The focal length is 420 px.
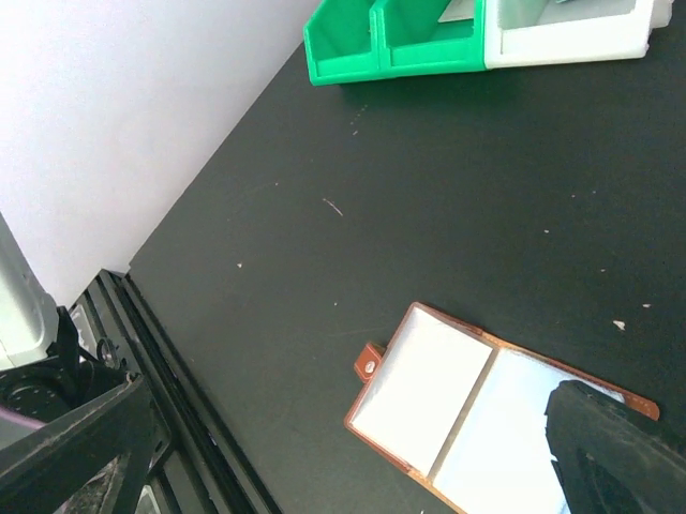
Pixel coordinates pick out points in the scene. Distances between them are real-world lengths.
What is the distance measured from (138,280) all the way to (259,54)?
1.400 feet

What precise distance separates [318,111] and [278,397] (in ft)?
1.202

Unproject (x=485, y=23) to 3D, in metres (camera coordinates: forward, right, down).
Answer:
(0.354, 0.125, -0.201)

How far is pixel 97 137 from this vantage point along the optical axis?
0.617 m

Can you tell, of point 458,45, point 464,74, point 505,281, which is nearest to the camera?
point 505,281

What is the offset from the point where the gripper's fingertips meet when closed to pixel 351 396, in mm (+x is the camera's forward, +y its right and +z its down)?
(223, 7, 72)

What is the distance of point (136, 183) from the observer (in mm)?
672

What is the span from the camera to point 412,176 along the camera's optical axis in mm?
395

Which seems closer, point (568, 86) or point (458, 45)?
point (568, 86)

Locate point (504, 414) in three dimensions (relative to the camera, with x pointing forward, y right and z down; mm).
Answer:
(245, 98, 92)

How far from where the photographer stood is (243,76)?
2.339 ft

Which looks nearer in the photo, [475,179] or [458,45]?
[475,179]

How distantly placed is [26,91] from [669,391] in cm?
73.5

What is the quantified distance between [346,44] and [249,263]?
1.037ft

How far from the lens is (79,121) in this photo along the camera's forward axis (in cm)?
59.7

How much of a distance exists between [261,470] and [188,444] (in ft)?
0.298

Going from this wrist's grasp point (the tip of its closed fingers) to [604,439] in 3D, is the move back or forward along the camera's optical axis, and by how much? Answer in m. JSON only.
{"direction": "back", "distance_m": 0.022}

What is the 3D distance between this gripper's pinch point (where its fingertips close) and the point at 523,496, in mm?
182

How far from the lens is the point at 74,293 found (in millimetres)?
678

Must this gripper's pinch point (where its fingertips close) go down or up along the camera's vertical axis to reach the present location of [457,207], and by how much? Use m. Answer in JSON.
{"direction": "up", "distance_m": 0.076}

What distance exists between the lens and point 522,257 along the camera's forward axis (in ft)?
0.967

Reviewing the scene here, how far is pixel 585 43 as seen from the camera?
1.021 feet

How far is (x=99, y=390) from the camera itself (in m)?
0.405

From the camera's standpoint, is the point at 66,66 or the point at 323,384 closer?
the point at 323,384

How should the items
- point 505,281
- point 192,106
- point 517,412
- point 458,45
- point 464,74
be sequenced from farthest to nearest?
point 192,106 > point 464,74 > point 458,45 > point 505,281 > point 517,412

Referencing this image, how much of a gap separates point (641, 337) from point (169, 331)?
18.03 inches

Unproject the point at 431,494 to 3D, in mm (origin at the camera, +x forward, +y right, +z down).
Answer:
(254, 57, 144)
